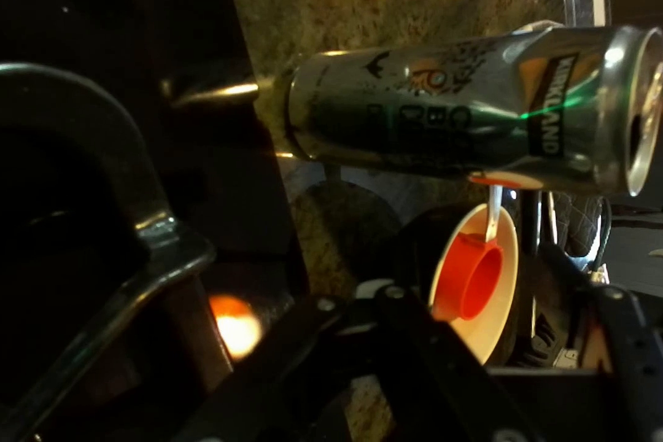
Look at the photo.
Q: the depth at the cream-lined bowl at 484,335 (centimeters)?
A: 30.3
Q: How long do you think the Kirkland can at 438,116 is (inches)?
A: 6.5
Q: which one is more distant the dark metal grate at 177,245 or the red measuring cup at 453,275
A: red measuring cup
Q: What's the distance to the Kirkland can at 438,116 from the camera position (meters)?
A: 0.166
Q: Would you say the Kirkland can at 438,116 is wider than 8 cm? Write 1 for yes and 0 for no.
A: 0
